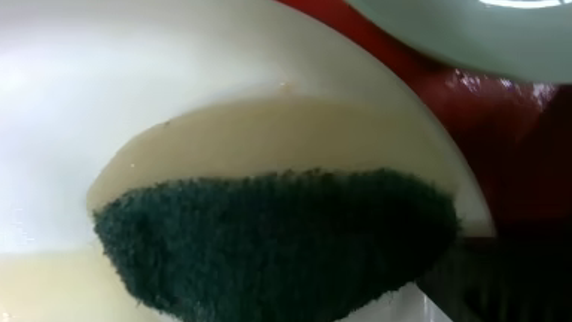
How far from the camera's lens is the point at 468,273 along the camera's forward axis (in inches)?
4.29

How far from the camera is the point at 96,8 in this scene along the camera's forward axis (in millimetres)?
87

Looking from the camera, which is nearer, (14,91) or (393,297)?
(14,91)

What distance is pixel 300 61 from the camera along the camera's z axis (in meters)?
0.101

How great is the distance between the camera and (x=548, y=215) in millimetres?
143

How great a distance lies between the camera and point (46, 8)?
86 millimetres

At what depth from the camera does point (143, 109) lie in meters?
0.100

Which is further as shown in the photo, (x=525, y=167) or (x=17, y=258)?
(x=525, y=167)

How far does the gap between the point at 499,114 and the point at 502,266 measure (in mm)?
46

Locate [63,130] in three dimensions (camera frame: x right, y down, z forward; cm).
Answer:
(-4.5, -0.6, 9.7)

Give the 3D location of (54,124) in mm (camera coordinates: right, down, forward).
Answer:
(-46, -7, 96)

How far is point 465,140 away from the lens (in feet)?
0.424

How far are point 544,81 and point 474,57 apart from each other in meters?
0.020

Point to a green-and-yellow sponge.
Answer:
(277, 261)

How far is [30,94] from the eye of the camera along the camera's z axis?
3.65 inches

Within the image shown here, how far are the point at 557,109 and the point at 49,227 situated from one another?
0.436 ft

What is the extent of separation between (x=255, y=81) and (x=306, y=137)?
0.052 ft
